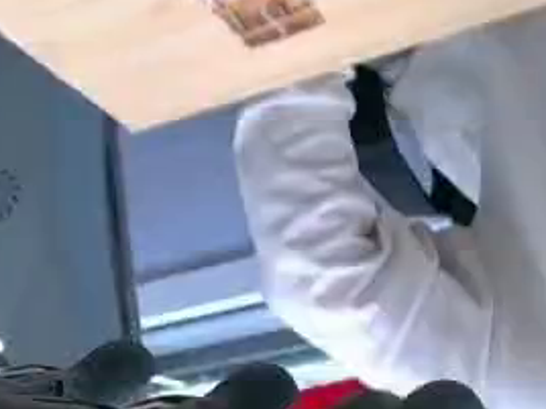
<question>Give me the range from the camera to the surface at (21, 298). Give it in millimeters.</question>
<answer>Close to 1311 mm.</answer>
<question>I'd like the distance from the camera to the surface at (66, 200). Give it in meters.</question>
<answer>Close to 1.406 m.</answer>
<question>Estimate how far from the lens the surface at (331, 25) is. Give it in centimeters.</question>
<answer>The surface at (331, 25) sits about 58.2 cm away.</answer>
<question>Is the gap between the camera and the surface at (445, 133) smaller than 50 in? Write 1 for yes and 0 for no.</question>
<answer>1</answer>
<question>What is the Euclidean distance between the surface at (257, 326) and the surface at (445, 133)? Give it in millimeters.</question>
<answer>3378 mm</answer>
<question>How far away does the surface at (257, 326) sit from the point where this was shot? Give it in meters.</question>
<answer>Depth: 4.290 m.</answer>
